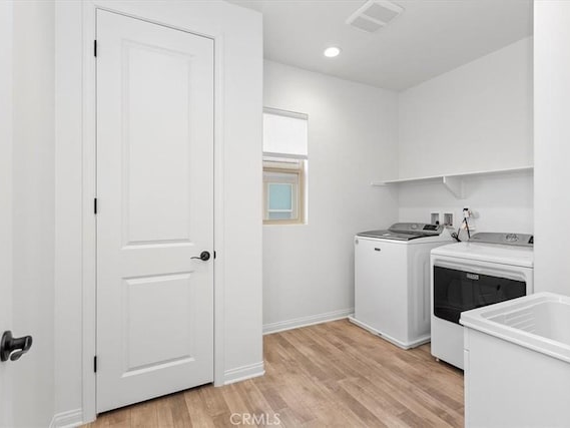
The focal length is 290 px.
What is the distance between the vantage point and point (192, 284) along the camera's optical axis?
6.36 feet

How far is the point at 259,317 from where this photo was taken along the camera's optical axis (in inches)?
85.6

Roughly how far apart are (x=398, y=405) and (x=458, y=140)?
2.52m

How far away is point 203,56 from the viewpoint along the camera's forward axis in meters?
1.96

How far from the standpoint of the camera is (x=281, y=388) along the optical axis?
2004 millimetres

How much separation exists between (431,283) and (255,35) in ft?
7.84

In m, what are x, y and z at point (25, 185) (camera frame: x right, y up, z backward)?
(-1.05, 0.11, -1.16)

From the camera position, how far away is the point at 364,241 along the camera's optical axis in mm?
3015

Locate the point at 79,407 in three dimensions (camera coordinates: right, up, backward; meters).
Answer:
(-1.16, -1.09, -1.62)

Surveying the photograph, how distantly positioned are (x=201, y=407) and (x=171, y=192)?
1.34m

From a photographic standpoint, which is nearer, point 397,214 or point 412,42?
point 412,42

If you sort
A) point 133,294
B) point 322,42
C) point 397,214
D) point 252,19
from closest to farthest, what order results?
point 133,294 → point 252,19 → point 322,42 → point 397,214

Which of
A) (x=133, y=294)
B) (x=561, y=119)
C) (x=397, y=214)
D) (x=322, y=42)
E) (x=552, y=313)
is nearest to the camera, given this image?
(x=552, y=313)

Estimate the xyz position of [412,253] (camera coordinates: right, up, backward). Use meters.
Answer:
(1.11, -0.34, -2.58)

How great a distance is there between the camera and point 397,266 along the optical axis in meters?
2.63

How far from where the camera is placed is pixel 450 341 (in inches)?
89.4

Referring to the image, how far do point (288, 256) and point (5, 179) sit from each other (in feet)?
8.08

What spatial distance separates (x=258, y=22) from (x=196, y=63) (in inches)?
24.1

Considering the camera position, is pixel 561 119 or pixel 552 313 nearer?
pixel 552 313

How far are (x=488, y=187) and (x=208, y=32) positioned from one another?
271cm

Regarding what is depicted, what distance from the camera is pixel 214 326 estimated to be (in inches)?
78.9

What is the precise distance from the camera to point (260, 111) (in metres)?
2.17

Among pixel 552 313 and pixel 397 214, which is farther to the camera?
pixel 397 214
